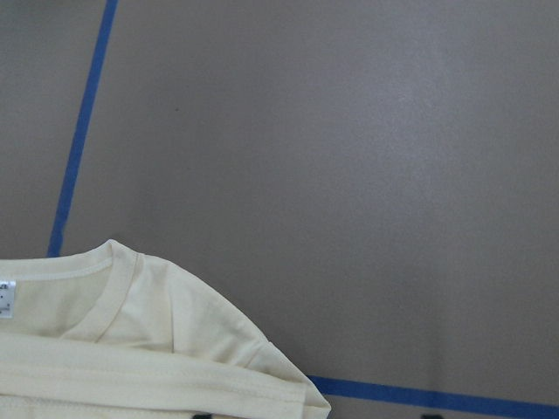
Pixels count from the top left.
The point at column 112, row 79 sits 32.8 centimetres from the camera.
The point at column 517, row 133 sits 29.1 centimetres from the camera.
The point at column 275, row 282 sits 27.7 centimetres from the camera.
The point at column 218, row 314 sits 27.3 centimetres from the camera.
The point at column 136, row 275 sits 28.3 centimetres from the camera.
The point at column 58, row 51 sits 33.9 centimetres from the camera.
